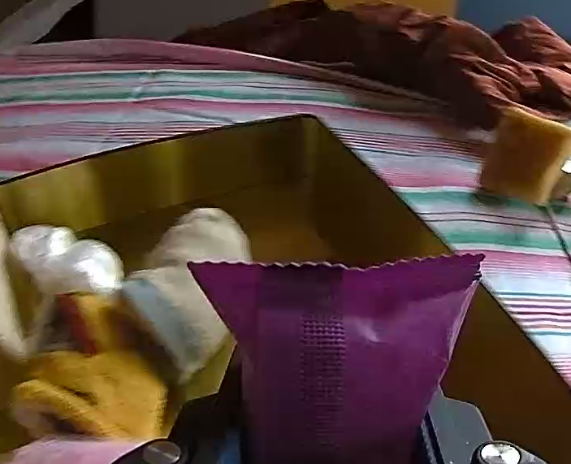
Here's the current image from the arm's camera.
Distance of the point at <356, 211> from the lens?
12.0 inches.
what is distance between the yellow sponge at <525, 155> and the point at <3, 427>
14.9 inches.
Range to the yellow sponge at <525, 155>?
13.4 inches.
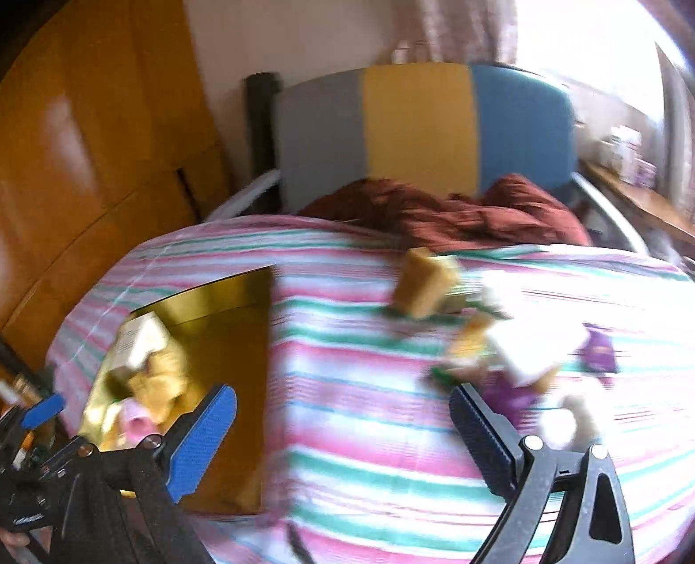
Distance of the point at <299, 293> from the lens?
14.3 inches.
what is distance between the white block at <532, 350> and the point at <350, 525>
7.9 inches.
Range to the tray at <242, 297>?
13.9 inches.
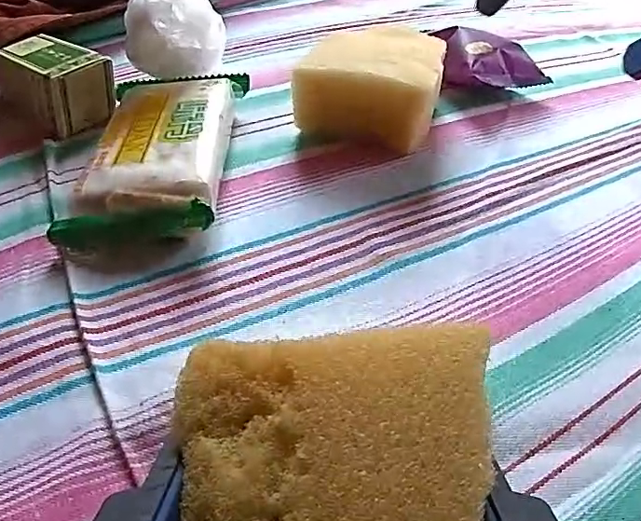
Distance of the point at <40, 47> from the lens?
9.8 inches.
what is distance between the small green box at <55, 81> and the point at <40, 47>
1.9 inches.
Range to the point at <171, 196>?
6.9 inches.
